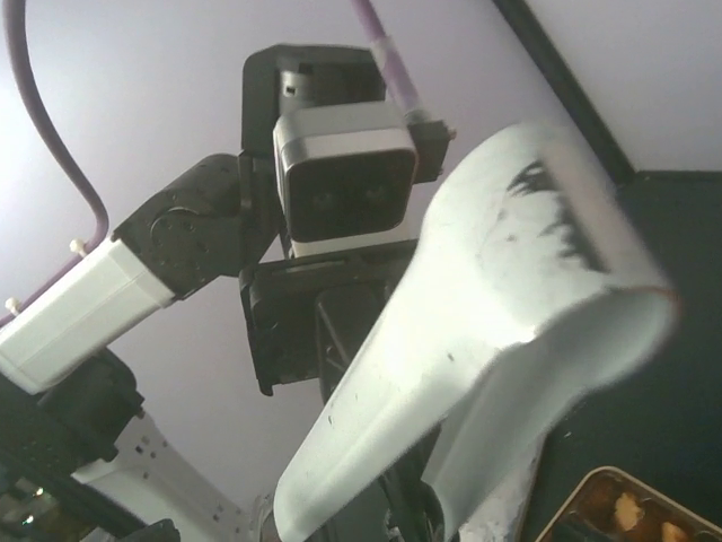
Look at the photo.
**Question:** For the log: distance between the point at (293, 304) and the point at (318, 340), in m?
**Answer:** It comes to 0.020 meters.

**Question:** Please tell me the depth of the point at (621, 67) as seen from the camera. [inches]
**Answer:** 27.0 inches, roughly.

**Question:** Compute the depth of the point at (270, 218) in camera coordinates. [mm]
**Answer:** I'd estimate 277 millimeters.

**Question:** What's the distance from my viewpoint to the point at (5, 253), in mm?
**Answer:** Roughly 677 millimeters from the viewpoint.

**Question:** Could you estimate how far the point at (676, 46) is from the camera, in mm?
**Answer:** 591 millimeters, roughly.

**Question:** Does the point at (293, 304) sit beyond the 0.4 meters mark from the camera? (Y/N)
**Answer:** N

